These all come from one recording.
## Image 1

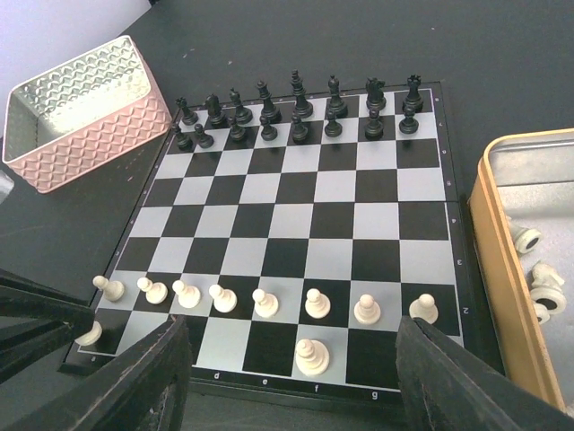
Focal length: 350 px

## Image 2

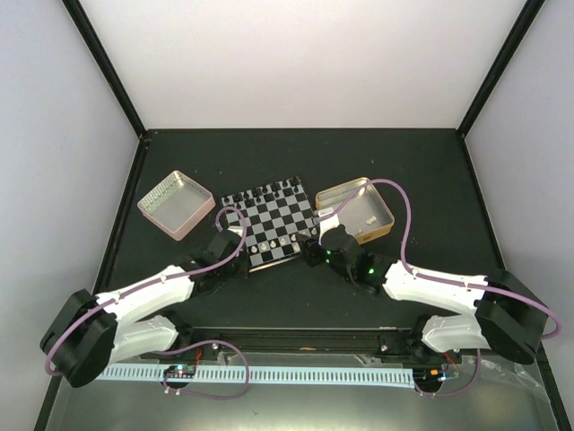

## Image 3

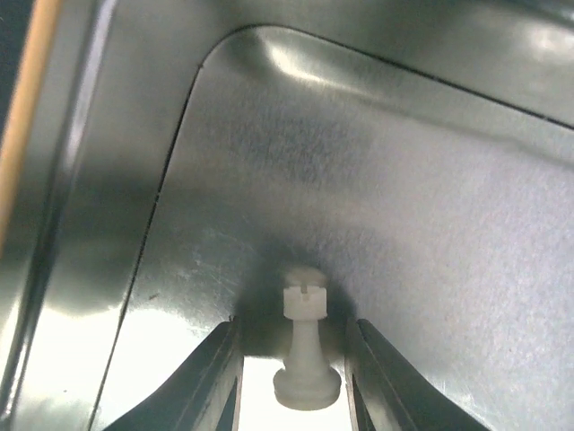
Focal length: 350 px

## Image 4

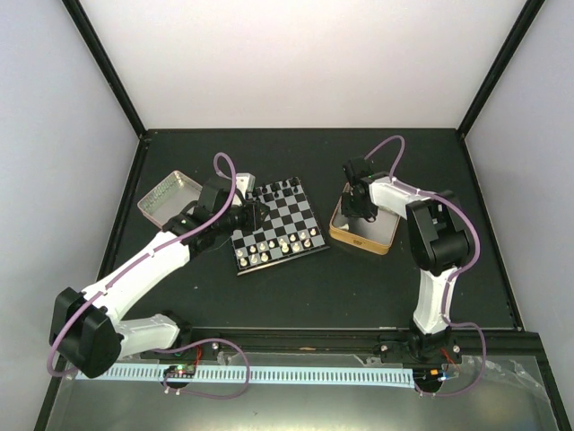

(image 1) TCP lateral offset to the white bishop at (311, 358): Right by 1.2cm
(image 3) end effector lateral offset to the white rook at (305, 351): Right by 0.3cm
